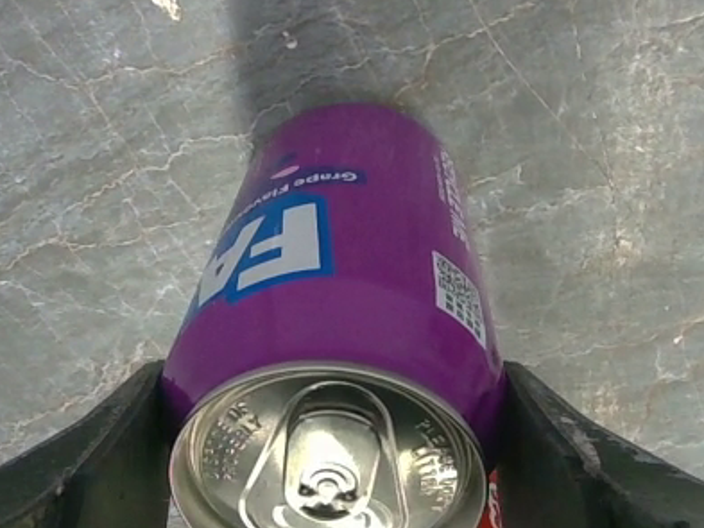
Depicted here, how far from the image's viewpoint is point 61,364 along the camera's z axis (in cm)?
25.0

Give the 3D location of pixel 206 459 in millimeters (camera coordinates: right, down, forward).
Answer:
(-25, 33, 117)

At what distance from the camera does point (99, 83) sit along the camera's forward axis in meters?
0.198

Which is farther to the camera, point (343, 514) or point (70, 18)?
point (70, 18)

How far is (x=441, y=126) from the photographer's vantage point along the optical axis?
200 millimetres

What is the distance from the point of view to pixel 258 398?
0.112 metres

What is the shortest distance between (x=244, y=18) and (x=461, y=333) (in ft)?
0.369

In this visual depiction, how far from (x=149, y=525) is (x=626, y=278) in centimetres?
16.8

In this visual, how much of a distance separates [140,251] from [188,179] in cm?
3.1

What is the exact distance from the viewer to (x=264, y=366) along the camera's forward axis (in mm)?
108

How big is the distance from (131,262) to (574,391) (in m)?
0.159

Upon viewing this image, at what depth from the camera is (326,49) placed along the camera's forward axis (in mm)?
190

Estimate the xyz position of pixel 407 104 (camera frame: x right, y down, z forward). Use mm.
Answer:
(16, -45, 197)

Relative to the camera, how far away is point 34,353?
24.8cm

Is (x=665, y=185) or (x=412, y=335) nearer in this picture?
(x=412, y=335)

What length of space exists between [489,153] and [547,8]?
0.042 meters

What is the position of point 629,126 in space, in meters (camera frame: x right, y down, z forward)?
(0.078, -0.039, 0.198)

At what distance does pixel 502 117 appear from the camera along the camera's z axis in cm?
19.8

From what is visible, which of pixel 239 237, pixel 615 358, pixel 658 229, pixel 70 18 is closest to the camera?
pixel 239 237

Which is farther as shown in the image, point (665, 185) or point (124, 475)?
point (665, 185)

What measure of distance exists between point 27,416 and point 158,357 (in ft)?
0.209

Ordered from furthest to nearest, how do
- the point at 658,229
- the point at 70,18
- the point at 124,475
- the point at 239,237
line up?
the point at 658,229 > the point at 70,18 > the point at 239,237 > the point at 124,475

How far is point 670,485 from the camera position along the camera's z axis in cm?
8.3
